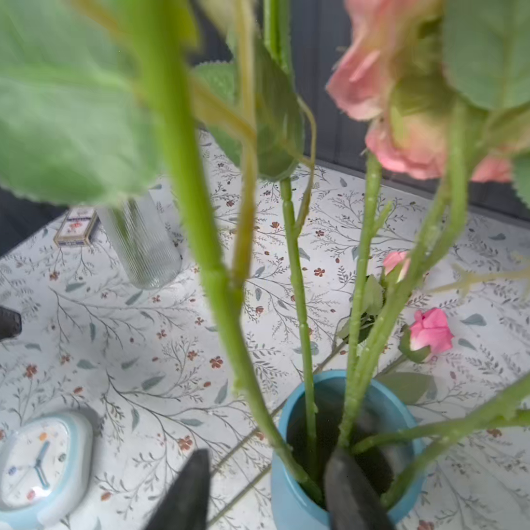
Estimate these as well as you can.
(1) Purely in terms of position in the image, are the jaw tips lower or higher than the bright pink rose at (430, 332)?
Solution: lower
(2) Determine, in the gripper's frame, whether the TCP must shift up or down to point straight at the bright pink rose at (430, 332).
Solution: down
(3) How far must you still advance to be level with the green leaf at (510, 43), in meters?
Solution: 0.025
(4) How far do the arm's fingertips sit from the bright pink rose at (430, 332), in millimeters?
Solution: 339
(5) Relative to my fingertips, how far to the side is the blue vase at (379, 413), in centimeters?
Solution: right 6.2
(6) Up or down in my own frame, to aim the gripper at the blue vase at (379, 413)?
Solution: down
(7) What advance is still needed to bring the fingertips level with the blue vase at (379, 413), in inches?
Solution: 2.7
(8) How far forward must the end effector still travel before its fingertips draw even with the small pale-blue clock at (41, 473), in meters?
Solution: 0.157
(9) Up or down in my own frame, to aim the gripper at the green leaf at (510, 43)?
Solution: up
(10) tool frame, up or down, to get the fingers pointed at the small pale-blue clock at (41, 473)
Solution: down
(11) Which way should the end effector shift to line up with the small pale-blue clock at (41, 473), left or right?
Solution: left
